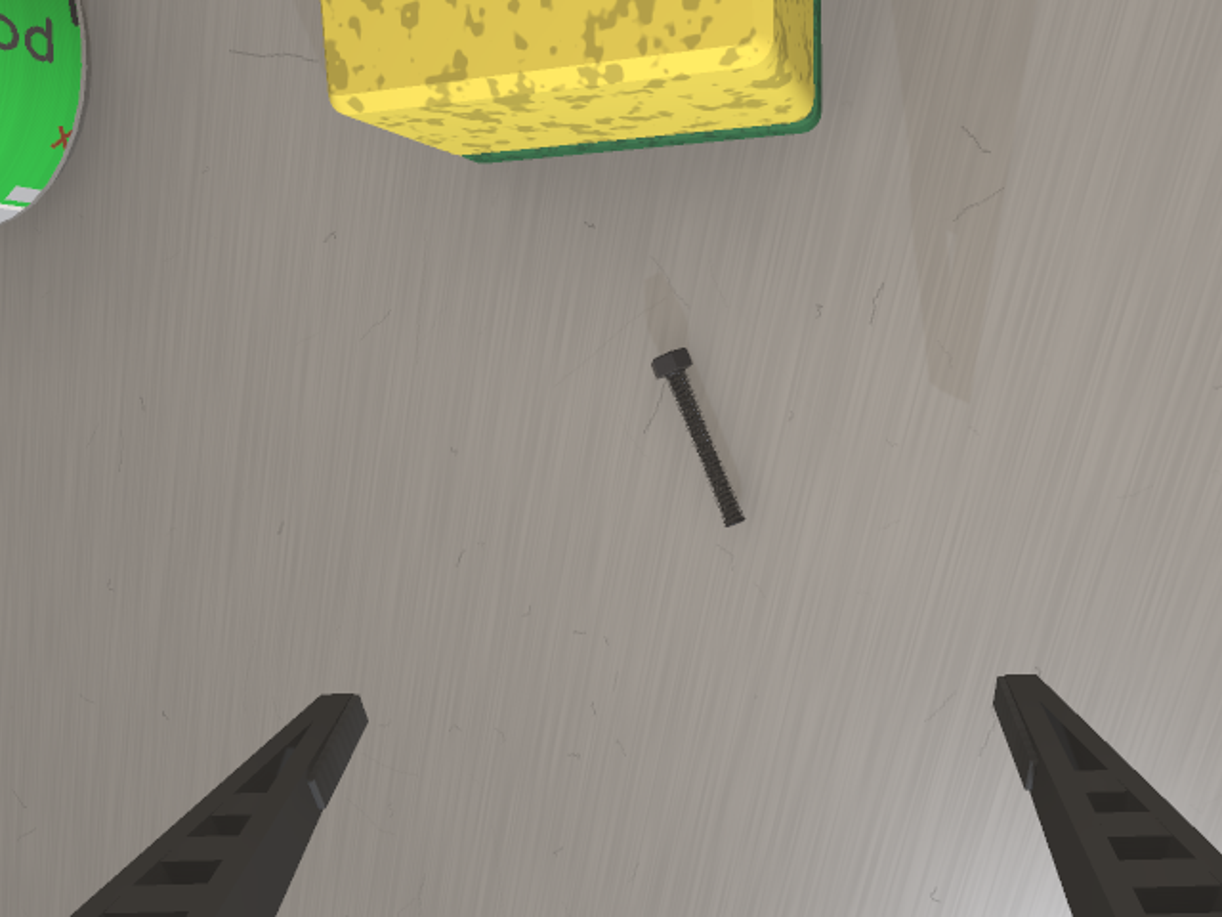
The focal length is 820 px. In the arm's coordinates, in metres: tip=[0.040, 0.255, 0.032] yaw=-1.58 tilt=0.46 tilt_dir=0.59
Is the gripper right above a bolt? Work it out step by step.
Bolt: at (697, 428)
Where the gripper would land: (740, 622)
Gap right in the image ≈ -0.005 m
Gap up in the image ≈ 0.035 m
Image right, in the arm's axes = (cos(yaw), sin(yaw)) = (cos(-1.58), sin(-1.58)) = (-0.009, -1.000)
Image up, in the arm's axes = (-sin(yaw), cos(yaw)) = (1.000, -0.009)
Move = gap right × image right + gap up × image up = -0.005 × (-0.009, -1.000) + 0.035 × (1.000, -0.009) = (0.035, 0.005) m
Target = tip + move = (0.040, 0.255) + (0.035, 0.005) = (0.075, 0.260) m
Length of the move = √(0.035² + 0.005²) = 0.035 m
Lined up (within 0.02 m)? 0.035 ≥ 0.02, so no
